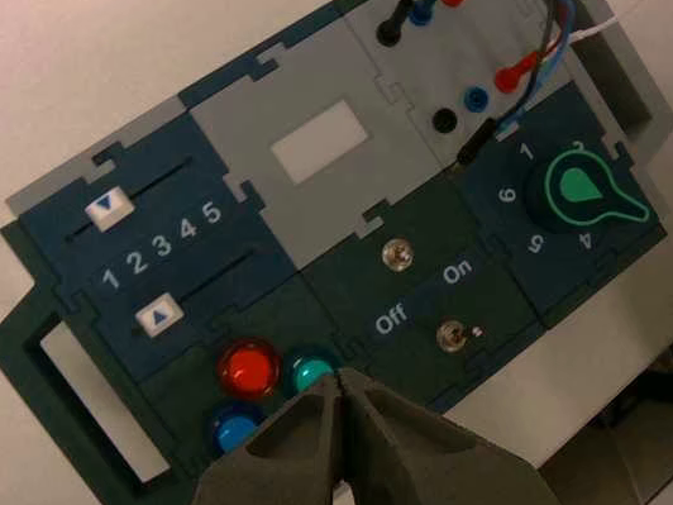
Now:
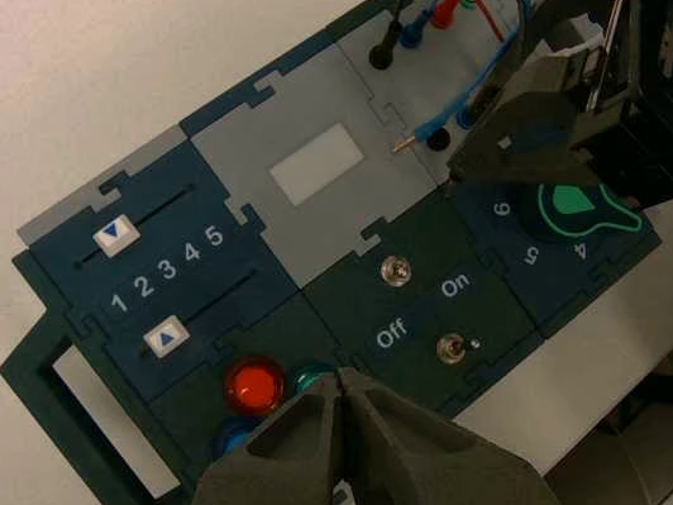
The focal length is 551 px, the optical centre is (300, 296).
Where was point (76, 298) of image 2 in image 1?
[66, 272]
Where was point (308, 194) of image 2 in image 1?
[309, 173]
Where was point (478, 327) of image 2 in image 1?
[479, 315]
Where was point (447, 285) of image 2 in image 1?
[449, 271]
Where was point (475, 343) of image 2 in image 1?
[476, 331]
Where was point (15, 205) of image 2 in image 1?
[5, 176]
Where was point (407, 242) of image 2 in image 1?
[410, 225]
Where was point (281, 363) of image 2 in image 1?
[277, 346]
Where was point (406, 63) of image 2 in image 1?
[415, 41]
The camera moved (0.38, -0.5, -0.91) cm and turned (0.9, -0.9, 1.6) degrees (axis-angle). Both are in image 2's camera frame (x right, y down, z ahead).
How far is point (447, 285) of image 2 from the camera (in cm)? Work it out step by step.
Match in image 1: (449, 271)
Lens distortion: small
Without the rotation = (449, 271) rotated by (-0.9, 0.9, -1.6) degrees = (458, 275)
Shift in x = 458 - 447 = 11 px
Pixels from centre = 458 - 300 = 158 px
Depth = (focal length * move right - pixels from centre * move ahead) / shift = (551 * 0.38 - 158 * (-0.91)) / 11 = (209.38 - (-143.78)) / 11 = 353.16 / 11 = 32.1 cm
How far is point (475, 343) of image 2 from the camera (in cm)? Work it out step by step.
Match in image 1: (476, 331)
Lens distortion: small
Without the rotation = (476, 331) rotated by (-0.9, 0.9, -1.6) degrees = (487, 335)
Shift in x = 487 - 475 = 12 px
Pixels from centre = 487 - 300 = 187 px
Depth = (focal length * move right - pixels from centre * move ahead) / shift = (551 * 0.38 - 187 * (-0.91)) / 12 = (209.38 - (-170.17)) / 12 = 379.55 / 12 = 31.6 cm
